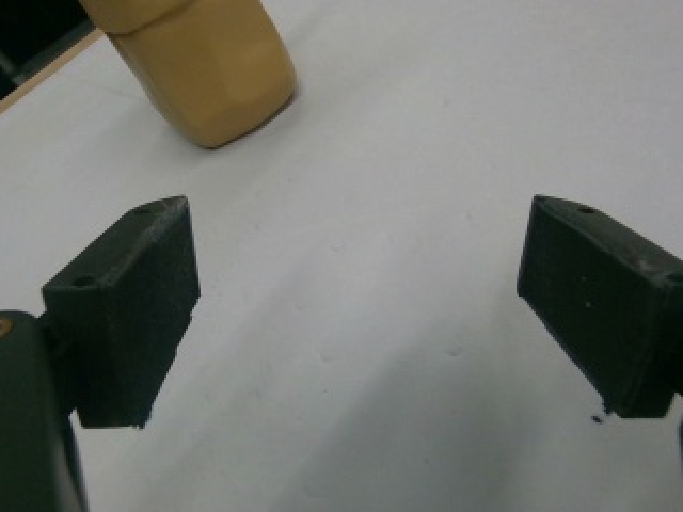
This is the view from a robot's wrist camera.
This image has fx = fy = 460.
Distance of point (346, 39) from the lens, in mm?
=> 244
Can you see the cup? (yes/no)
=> Yes
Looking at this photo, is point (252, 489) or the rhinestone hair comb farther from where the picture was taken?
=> Not in view
